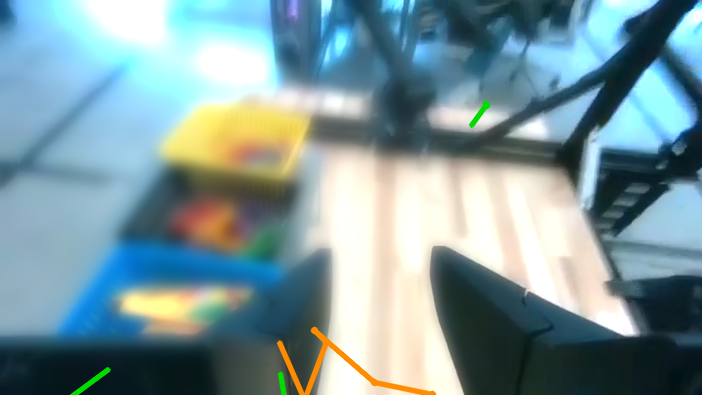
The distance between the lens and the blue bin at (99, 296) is 33.8 cm.
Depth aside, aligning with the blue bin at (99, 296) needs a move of 25.5 cm to the left and 14.6 cm down.
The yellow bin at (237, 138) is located 39.9 cm from the end effector's fingertips.
